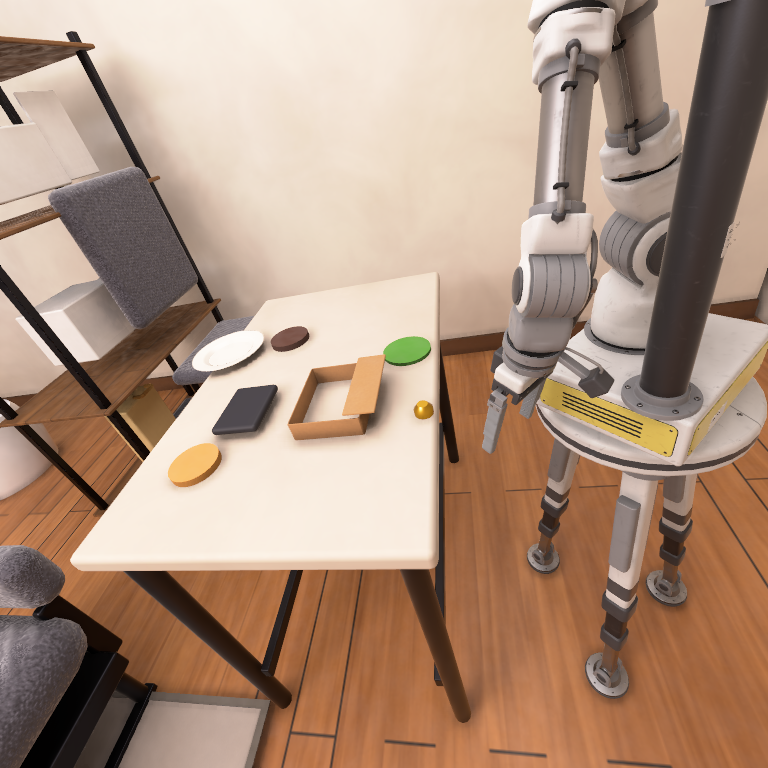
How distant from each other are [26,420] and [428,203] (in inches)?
73.33

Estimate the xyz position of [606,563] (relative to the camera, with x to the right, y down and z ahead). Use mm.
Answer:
(687, 555, 1245)

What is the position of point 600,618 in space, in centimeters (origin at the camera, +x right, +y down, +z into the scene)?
(60.9, 65.9, 113.3)

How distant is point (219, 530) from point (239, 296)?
1.891 m

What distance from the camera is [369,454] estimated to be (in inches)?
27.05

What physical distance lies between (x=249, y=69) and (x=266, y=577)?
1993mm

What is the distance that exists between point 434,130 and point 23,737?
2.228 meters

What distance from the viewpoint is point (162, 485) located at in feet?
2.433

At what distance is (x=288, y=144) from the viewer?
178.7cm

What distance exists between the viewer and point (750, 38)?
11.82 inches

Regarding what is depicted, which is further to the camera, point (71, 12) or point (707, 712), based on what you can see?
point (71, 12)

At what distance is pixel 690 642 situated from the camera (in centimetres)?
104.6

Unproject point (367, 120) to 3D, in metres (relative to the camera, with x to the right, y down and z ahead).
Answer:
(-0.070, -1.111, 1.699)

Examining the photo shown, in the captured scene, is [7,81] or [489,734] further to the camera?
[7,81]

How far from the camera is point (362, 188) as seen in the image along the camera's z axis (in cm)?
186.4

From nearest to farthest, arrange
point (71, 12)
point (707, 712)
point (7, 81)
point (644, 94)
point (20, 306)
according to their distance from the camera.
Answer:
point (644, 94)
point (707, 712)
point (20, 306)
point (71, 12)
point (7, 81)

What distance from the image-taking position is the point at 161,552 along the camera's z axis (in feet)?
2.029

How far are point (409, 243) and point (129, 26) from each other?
55.17 inches

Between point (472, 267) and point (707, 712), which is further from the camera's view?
point (472, 267)

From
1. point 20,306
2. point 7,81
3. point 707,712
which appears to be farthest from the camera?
point 7,81

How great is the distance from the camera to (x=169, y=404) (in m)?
2.607

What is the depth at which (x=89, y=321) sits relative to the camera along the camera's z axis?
152.8cm

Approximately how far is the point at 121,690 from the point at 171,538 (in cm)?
89.4
